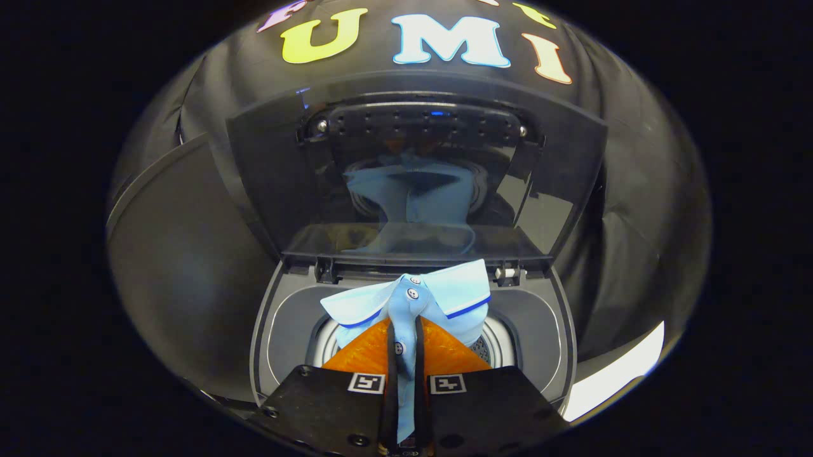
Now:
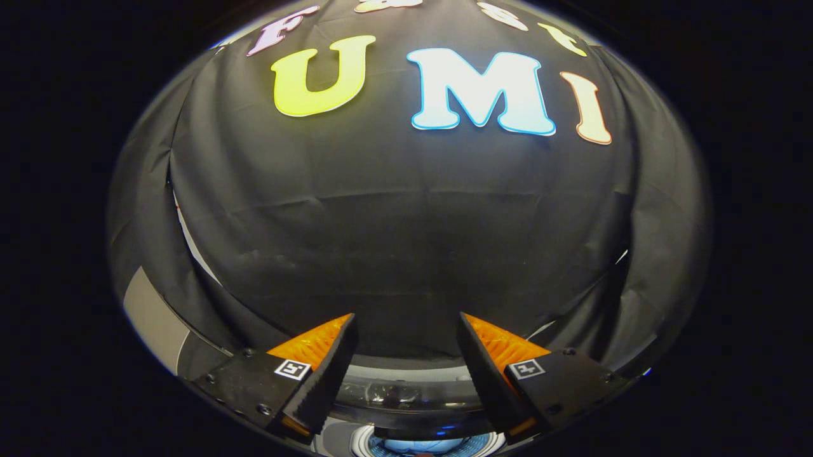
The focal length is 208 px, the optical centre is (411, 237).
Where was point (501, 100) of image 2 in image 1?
[464, 45]
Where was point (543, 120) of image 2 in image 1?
[499, 57]
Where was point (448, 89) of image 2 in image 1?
[422, 39]
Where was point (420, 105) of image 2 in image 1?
[400, 49]
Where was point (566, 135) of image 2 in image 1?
[524, 71]
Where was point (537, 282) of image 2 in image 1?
hidden
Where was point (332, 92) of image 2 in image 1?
[331, 45]
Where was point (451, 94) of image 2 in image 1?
[424, 41]
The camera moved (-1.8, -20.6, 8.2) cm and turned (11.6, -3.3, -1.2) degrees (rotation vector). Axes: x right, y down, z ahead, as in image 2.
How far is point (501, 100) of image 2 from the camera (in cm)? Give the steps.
Same point in image 1: (464, 45)
Lens distortion: too large to triangulate
Estimated depth ≈ 34.0 cm
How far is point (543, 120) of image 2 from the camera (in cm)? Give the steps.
Same point in image 1: (499, 57)
Lens distortion: too large to triangulate
Estimated depth ≈ 33.7 cm
